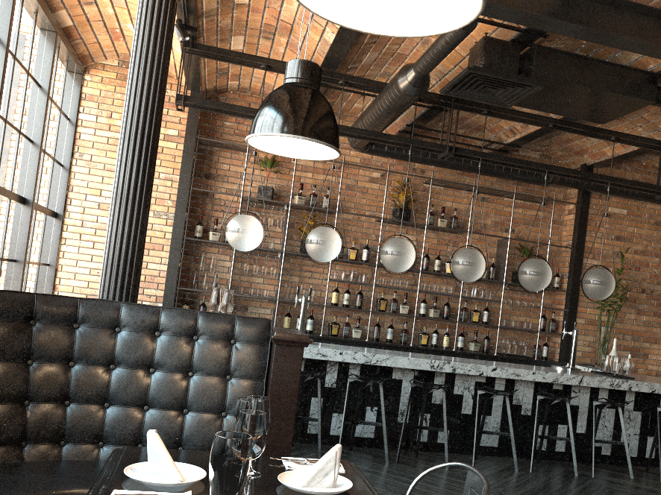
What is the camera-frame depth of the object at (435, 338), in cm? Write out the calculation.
Edges: (437, 326), (435, 347)
Actual span parallel to the image plane ≈ 27.5 cm
Span in pixels = √((437 - 435)² + (347 - 326)²) = 21 px
Focal length ≈ 660 px
Depth = focal length × actual span / span in pixels = 660 × 27.5 / 21 = 864.3 cm
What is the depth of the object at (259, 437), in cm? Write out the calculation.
Edges: (257, 396), (257, 477)
Actual span parallel to the image plane ≈ 25.8 cm
Span in pixels = 477 - 396 = 81 px
Depth = focal length × actual span / span in pixels = 660 × 25.8 / 81 = 210.2 cm
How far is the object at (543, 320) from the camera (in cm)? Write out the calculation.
Edges: (544, 309), (542, 332)
Actual span parallel to the image plane ≈ 30.7 cm
Span in pixels = √((544 - 542)² + (332 - 309)²) = 23 px
Depth = focal length × actual span / span in pixels = 660 × 30.7 / 23 = 881.0 cm
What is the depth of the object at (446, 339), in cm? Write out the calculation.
Edges: (447, 329), (445, 349)
Actual span parallel to the image plane ≈ 26.3 cm
Span in pixels = √((447 - 445)² + (349 - 329)²) = 20 px
Depth = focal length × actual span / span in pixels = 660 × 26.3 / 20 = 867.9 cm
